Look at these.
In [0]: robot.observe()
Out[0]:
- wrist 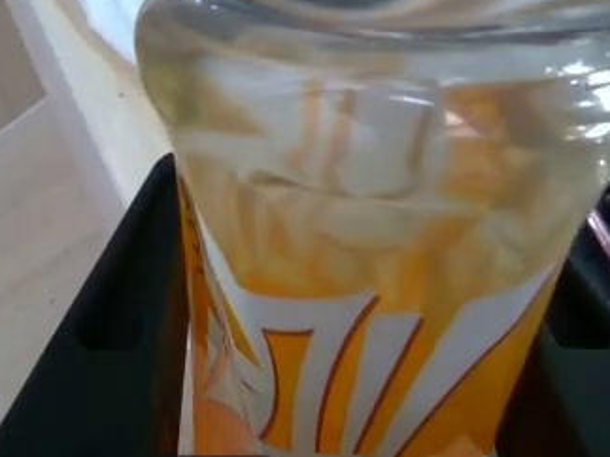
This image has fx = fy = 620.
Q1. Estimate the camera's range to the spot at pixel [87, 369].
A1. 76 mm

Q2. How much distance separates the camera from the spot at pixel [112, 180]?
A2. 372 mm

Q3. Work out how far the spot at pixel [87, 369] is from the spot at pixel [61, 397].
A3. 5 mm

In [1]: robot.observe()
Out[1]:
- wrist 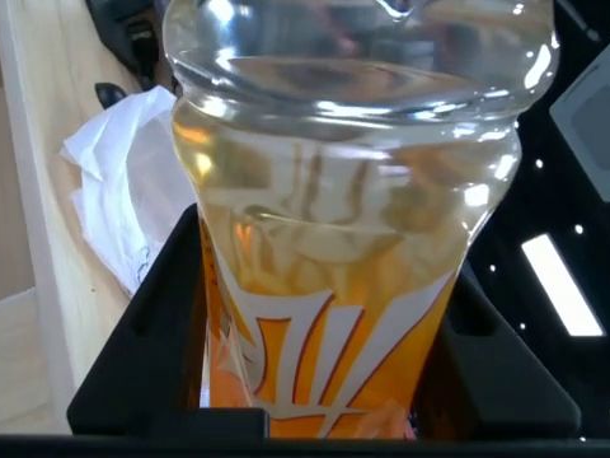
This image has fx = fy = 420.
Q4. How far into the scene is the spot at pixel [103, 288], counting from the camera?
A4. 400 mm

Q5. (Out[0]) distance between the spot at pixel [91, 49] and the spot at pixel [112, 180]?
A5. 115 mm

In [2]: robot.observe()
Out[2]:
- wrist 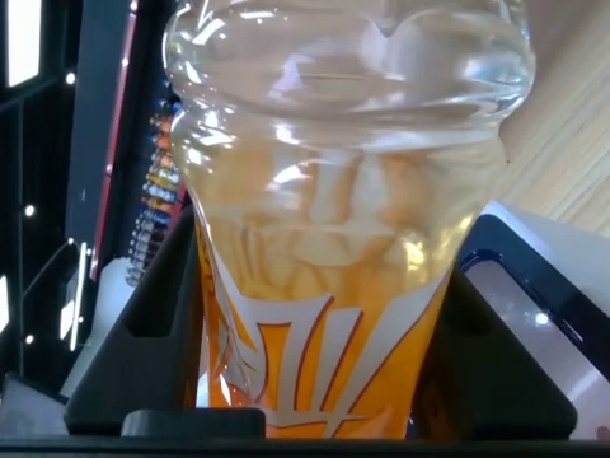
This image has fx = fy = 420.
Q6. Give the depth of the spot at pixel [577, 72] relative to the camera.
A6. 242 mm

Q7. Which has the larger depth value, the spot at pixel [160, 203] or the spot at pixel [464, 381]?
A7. The spot at pixel [160, 203]

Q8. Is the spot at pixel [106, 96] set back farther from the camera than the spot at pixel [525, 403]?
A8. Yes

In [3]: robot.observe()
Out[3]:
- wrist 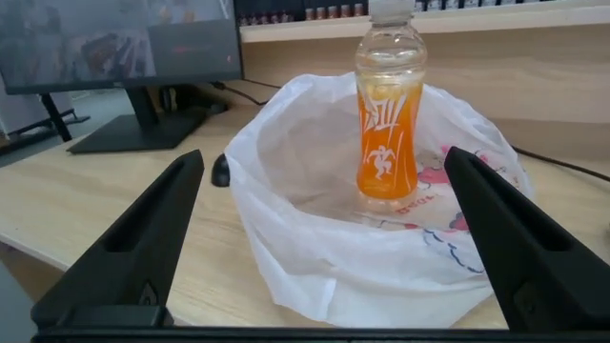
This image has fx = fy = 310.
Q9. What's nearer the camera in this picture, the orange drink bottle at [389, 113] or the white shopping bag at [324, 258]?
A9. The white shopping bag

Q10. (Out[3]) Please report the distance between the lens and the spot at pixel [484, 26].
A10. 401 mm

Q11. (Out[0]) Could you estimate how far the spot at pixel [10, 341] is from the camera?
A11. 400 mm

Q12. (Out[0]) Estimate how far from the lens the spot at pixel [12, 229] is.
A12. 396 mm

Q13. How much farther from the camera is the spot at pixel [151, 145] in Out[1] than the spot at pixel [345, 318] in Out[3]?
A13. 339 mm

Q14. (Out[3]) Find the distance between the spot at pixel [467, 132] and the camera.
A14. 374 mm

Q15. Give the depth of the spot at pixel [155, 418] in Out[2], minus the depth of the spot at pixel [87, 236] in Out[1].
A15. -321 mm

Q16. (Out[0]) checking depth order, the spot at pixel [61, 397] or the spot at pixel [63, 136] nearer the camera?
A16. The spot at pixel [61, 397]

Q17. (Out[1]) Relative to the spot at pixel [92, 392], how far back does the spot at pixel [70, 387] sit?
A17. 236 mm

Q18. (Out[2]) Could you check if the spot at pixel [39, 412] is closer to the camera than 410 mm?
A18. No

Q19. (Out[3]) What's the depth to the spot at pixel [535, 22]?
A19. 377 mm

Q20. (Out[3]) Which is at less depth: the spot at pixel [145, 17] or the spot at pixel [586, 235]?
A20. The spot at pixel [586, 235]

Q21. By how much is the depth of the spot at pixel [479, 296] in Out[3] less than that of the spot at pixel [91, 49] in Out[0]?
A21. 195 mm

